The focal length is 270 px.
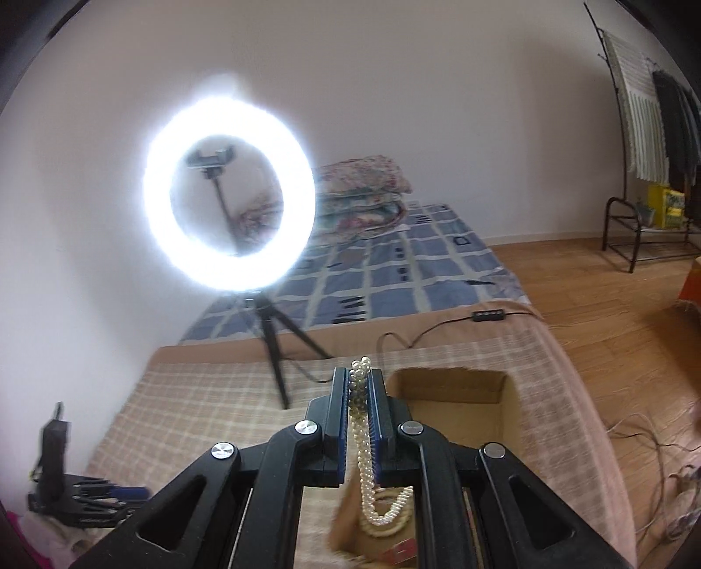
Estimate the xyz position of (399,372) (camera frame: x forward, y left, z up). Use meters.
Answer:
(0.364, -0.065, -0.095)

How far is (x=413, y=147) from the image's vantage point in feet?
4.203

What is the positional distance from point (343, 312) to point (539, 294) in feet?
3.089

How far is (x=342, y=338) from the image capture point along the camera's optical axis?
0.550 metres

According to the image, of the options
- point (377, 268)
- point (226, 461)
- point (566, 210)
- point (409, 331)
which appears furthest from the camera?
point (566, 210)

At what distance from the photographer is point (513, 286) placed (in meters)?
0.587

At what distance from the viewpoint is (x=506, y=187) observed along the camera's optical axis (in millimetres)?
1314

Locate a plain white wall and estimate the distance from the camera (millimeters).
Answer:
(438, 88), 1060 millimeters

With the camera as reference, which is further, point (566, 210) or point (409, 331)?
point (566, 210)

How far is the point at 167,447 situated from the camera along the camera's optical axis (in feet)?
1.219

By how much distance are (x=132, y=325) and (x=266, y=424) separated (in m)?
0.523

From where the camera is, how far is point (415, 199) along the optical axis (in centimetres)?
144.6

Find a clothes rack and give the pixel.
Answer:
(622, 138)

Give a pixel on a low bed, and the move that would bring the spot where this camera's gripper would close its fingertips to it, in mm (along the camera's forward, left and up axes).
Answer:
[394,272], offset (672, -125, 134)

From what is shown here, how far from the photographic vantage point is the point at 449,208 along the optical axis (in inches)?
50.16

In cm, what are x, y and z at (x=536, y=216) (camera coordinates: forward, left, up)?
(136.6, -117.9, 56.6)

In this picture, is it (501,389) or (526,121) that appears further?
(526,121)

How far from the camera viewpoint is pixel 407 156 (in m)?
1.312

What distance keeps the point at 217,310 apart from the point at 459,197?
4.521ft

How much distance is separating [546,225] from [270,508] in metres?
1.947
